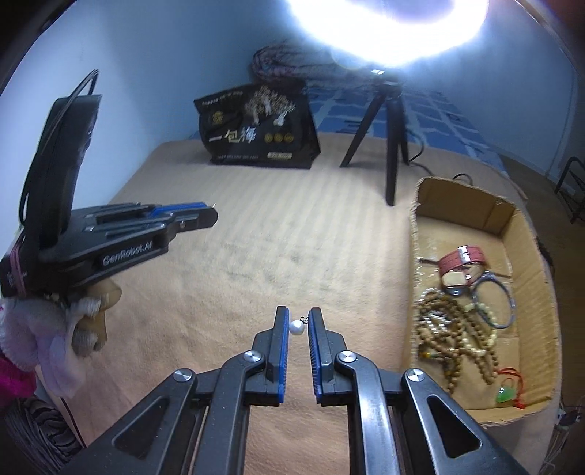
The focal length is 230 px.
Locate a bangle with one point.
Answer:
[493,301]

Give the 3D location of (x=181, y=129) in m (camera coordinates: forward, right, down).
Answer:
(0.637, -0.401, -0.441)

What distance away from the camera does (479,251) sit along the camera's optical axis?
16.3 centimetres

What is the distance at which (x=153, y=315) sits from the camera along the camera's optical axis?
0.238 metres

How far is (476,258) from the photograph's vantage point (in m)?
0.160

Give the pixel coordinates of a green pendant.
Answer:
[506,394]

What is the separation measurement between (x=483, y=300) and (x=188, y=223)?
0.308m

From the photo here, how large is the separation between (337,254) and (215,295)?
150 mm

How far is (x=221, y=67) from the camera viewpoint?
0.672 metres

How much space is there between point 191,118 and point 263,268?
2.417 feet

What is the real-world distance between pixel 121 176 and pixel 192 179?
29.9 centimetres

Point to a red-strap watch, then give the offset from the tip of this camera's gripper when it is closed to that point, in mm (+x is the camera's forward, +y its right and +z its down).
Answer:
(461, 261), offset (38, 155, -29)

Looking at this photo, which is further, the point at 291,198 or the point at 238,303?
the point at 291,198

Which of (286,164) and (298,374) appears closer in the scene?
(298,374)

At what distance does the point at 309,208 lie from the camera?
31.6 cm

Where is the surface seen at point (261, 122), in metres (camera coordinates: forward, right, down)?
(0.352, -0.058, -0.236)

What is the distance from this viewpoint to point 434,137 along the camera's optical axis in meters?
0.458

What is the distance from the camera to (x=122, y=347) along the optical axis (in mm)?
213

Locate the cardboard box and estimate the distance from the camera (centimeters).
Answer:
(415, 234), 18.6 centimeters

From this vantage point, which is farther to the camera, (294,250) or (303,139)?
(303,139)

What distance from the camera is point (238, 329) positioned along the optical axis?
0.219 metres
